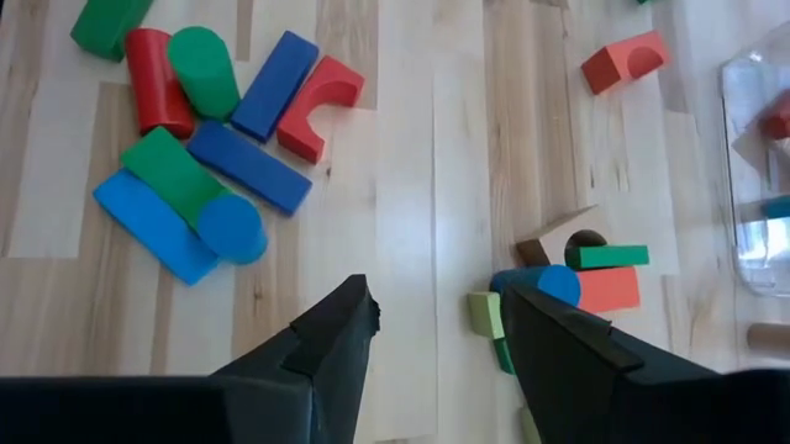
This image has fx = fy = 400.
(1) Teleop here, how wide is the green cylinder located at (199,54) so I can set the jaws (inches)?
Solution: About 1.2 inches.
